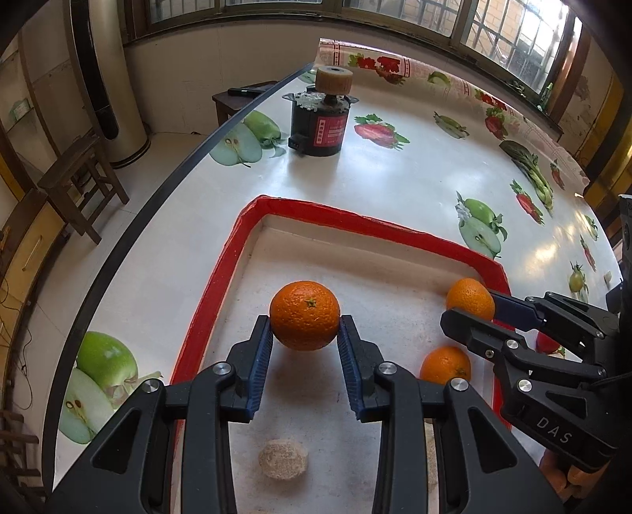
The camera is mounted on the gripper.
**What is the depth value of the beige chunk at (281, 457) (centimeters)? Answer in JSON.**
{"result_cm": 9.0}

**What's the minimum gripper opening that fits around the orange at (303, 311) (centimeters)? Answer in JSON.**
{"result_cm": 3.3}

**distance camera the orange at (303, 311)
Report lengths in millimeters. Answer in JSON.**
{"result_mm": 106}

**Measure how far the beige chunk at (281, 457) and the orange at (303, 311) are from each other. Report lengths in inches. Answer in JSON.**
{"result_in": 3.0}

